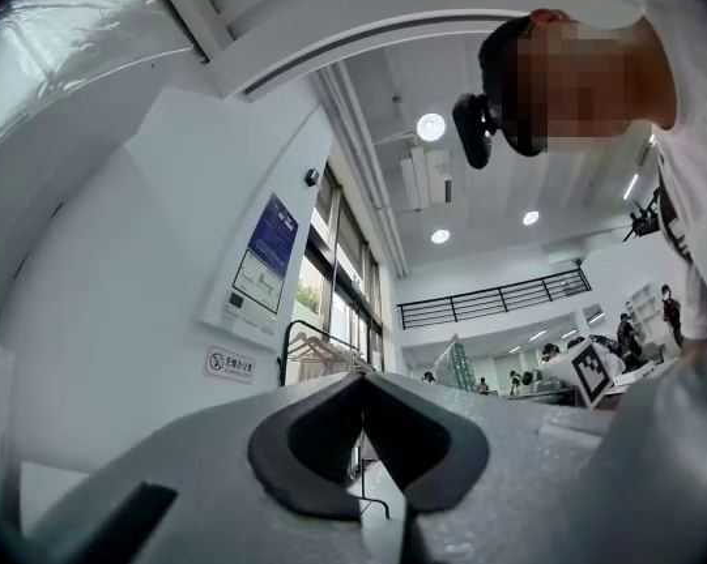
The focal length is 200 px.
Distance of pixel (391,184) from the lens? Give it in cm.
Close to 423.6 centimetres.

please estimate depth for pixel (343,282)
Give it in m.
Around 2.761 metres.

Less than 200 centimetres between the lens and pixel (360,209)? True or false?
False

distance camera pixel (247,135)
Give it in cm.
I'd say 93.6 centimetres.

